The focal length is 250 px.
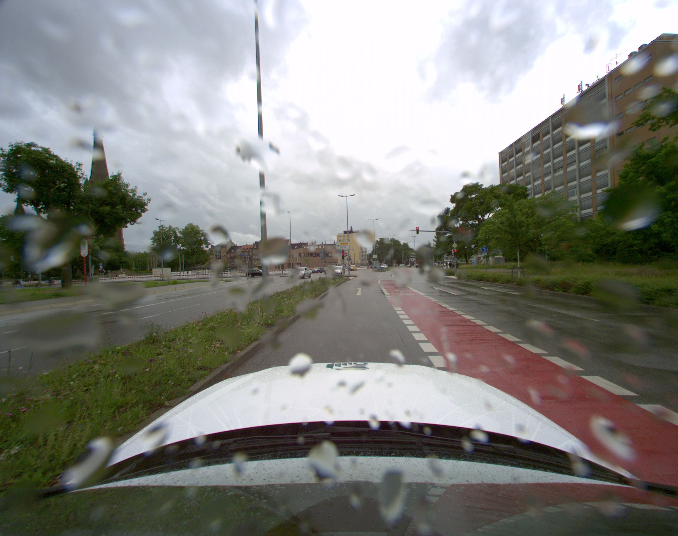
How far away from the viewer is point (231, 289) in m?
20.0

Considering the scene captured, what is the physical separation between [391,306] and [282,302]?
3.95m

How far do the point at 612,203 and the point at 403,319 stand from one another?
16032 mm

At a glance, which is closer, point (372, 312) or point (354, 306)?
point (372, 312)

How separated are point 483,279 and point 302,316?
18.2 metres

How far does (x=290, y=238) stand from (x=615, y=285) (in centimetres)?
4686

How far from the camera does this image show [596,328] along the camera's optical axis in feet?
19.3

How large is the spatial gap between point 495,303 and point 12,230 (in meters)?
117

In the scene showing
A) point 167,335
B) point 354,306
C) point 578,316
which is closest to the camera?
point 167,335

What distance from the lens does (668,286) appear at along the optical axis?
8057mm

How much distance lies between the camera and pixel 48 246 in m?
76.8

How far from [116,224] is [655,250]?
4775 centimetres

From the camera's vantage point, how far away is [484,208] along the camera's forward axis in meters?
53.8

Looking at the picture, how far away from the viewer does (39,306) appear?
39.4 feet

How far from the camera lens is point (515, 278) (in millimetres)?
17447

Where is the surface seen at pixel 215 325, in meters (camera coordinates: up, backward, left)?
(-1.33, -5.80, 2.93)

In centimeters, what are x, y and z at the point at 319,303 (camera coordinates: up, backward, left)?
(-150, -1029, 99)

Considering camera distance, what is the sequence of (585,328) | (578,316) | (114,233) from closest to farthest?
(585,328)
(578,316)
(114,233)

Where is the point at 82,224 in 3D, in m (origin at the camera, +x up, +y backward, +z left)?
(3.32, -20.16, 20.81)

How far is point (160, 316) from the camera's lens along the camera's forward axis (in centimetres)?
894

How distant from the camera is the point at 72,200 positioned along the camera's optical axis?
19.9 metres

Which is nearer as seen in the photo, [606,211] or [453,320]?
[453,320]

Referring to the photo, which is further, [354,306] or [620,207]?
[620,207]
